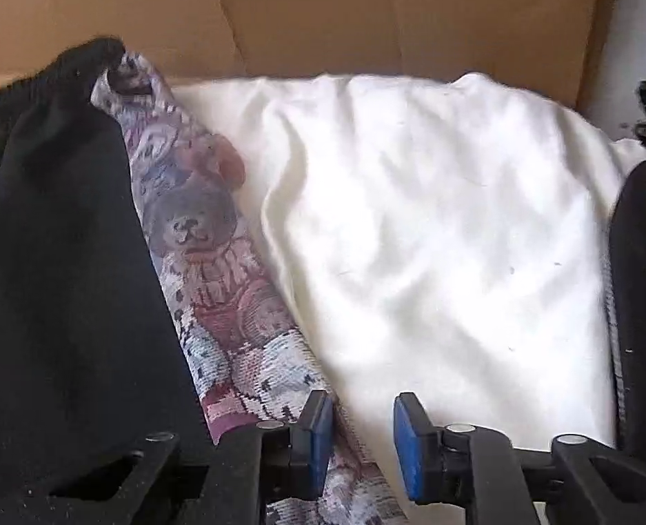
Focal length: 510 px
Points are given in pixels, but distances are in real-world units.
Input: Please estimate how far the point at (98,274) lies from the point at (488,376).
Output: Approximately 167mm.
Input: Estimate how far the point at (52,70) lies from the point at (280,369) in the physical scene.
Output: I'd say 278mm.
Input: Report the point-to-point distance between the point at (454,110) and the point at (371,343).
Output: I'd say 128mm.
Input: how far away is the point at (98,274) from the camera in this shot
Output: Roughly 212mm from the viewpoint.
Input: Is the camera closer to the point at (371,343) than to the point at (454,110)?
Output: yep
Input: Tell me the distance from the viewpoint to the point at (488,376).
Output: The camera is 173mm from the point at (488,376).
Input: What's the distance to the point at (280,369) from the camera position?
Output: 172mm.
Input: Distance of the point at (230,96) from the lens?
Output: The point at (230,96) sits about 309mm away.
